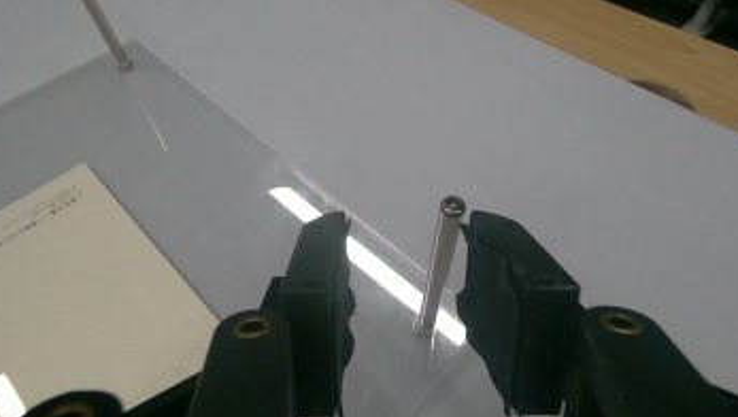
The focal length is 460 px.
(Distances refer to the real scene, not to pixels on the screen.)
### I'd like to know the distance between the spot at (324, 154) and the spot at (13, 320). Reply in plain English.
About 13.8 cm.

### In this photo, does the spot at (324, 154) lie less than 10 cm from the point the shot was taken from?
no

### please estimate depth for the spot at (437, 196)
Reply in plain English.
Depth: 20.0 cm.

### The spot at (437, 196) from the spot at (243, 92), distance? Reply in plain English.
roughly 11.9 cm

### Estimate how far from the lens the spot at (613, 88) is. Reply in plain English.
I'd estimate 24.1 cm.

### How far off is the spot at (28, 147) from whoever took this picture? Reply in plain English.
Depth: 22.3 cm.

